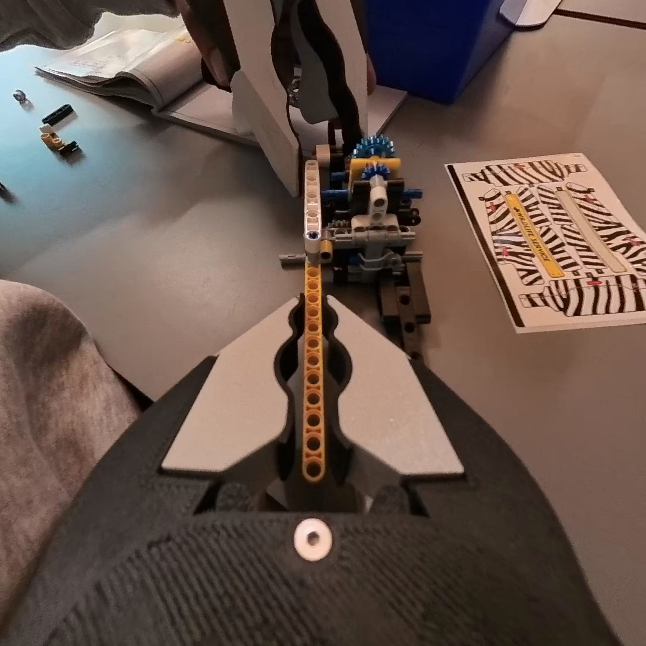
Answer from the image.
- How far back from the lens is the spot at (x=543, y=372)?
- Looks like 158 mm.
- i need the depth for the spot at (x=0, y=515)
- I'd say 85 mm.
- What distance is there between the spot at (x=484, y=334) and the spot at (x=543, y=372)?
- 32 mm
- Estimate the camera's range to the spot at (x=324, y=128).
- It's about 262 mm away.
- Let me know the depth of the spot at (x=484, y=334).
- Around 169 mm.
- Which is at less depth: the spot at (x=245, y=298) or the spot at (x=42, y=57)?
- The spot at (x=245, y=298) is in front.
